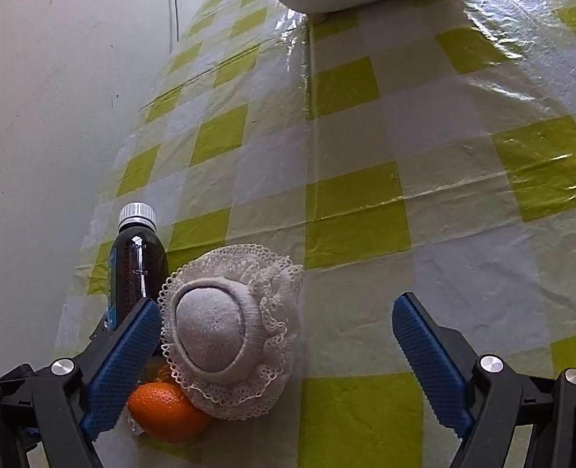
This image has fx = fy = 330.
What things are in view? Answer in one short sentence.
There is a dark bottle with a pale cap, a round lace-edged object, a round orange object, a green and white checked cloth, part of a white object at the top, and the gripper.
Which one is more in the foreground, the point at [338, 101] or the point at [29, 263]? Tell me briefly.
Should be the point at [338, 101].
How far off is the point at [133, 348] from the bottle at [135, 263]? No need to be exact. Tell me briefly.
Just about 11cm.
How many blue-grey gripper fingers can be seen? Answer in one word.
Two
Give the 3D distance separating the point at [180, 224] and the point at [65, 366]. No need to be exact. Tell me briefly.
Somewhere around 18cm.
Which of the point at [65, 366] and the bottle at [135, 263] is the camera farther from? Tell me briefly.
I think the bottle at [135, 263].
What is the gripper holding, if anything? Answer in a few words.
Nothing, its fingers are open.
